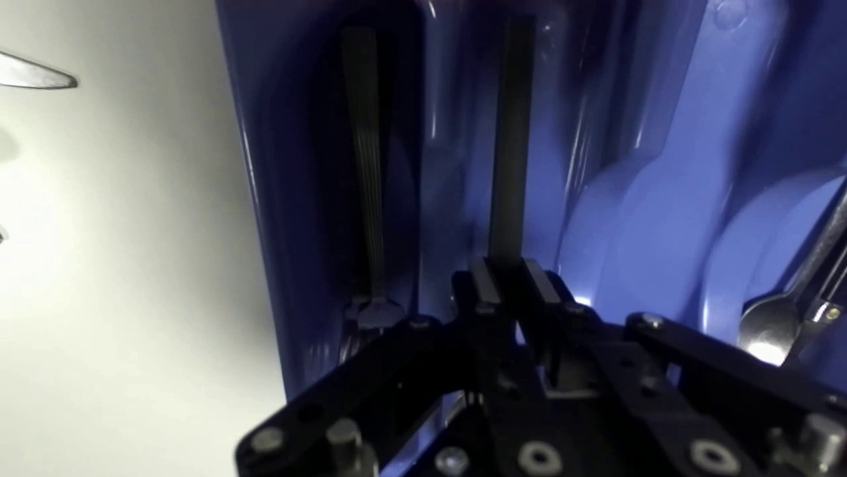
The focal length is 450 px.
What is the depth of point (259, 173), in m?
0.176
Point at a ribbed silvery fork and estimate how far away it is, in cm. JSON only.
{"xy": [368, 179], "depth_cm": 20.6}
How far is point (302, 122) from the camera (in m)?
0.185
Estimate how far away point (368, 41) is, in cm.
17.5
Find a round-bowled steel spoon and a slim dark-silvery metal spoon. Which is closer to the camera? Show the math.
Round-bowled steel spoon: pixel (772, 320), depth ≈ 23.0 cm
Slim dark-silvery metal spoon: pixel (515, 143), depth ≈ 15.3 cm
Depths: 15.3 < 23.0
Closer: slim dark-silvery metal spoon
